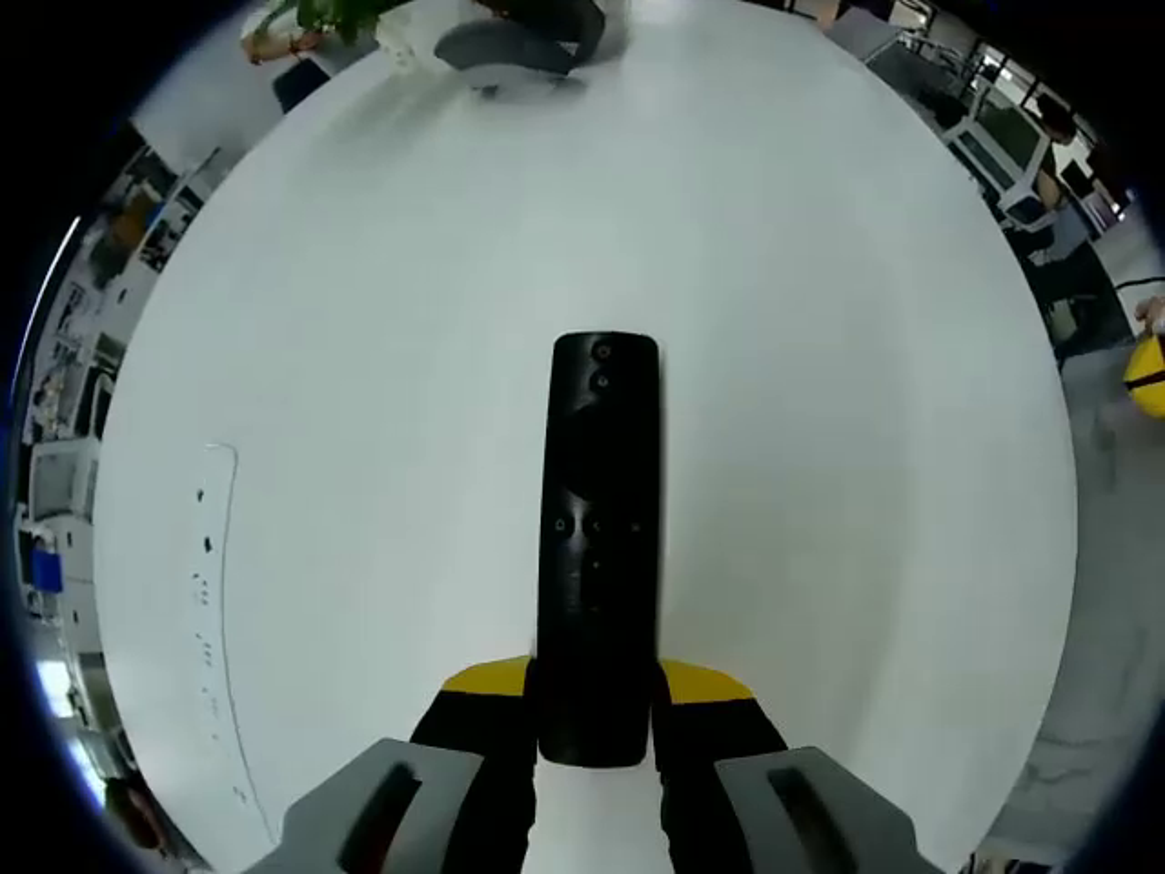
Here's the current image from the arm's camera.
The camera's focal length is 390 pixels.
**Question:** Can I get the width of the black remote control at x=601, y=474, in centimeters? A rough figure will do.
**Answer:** about 4 centimeters

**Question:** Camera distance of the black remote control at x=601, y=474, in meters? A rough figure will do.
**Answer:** about 0.12 meters

